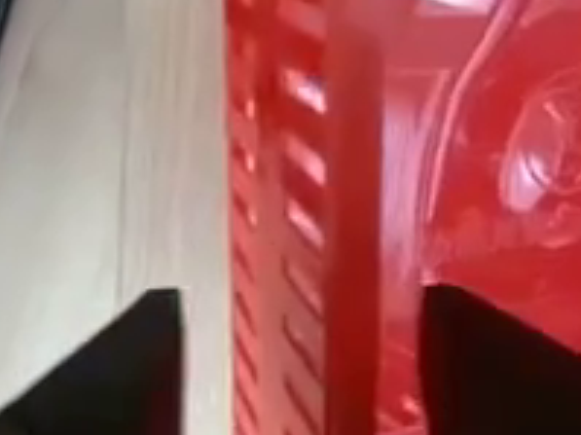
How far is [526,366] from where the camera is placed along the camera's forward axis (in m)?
0.086

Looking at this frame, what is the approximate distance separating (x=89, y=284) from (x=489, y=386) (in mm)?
189

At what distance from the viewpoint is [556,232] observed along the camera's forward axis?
203mm

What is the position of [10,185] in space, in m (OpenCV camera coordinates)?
(-0.076, -0.009, 0.250)

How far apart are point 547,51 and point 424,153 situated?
0.031m

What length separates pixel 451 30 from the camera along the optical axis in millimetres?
180

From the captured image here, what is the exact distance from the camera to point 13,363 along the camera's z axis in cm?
26.7

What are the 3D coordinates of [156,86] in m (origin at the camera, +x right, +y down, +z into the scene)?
(-0.028, -0.028, 0.195)

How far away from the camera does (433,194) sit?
0.622 ft

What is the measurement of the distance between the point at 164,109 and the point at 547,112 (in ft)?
0.255

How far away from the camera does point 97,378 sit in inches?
3.16

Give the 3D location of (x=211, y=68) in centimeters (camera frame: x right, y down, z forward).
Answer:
(-1.7, -3.1, 19.5)

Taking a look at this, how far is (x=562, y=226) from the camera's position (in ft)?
0.666

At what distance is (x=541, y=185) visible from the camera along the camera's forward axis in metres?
0.199

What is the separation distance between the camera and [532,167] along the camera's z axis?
0.197 meters
